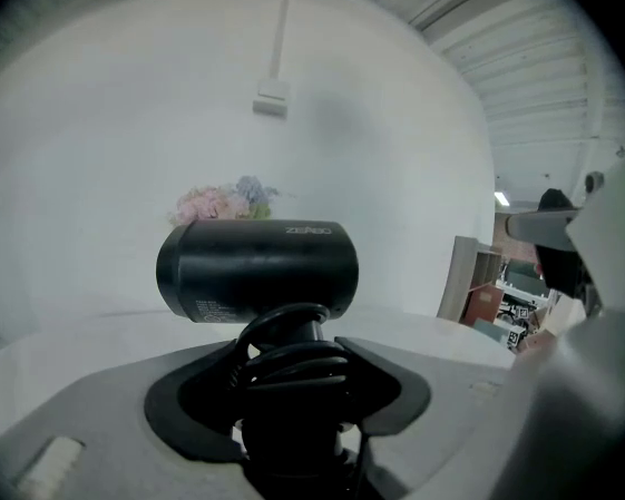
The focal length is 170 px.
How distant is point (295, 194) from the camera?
431mm

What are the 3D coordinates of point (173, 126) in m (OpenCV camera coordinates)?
(-0.337, -0.320, 0.284)

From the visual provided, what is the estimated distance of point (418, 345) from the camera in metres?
0.349

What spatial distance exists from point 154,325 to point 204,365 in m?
0.380

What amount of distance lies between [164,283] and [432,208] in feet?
2.897

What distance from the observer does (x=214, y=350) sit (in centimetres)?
7.2

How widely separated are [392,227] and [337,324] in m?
0.388

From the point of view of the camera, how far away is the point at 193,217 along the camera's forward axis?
0.232 metres

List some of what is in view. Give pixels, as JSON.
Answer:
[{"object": "cord-wrapped handle", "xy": [291, 424]}]

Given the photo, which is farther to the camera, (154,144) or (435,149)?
(435,149)

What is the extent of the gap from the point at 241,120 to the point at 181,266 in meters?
0.444

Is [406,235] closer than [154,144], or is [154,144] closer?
[154,144]

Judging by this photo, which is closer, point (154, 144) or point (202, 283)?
point (202, 283)

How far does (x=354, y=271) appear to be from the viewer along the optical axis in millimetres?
111

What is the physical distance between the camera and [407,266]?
64.2 centimetres

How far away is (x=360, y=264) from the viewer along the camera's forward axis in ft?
1.783

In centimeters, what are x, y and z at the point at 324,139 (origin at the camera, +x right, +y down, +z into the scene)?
(4.1, -31.7, 43.9)

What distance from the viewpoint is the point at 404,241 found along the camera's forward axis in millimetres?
615
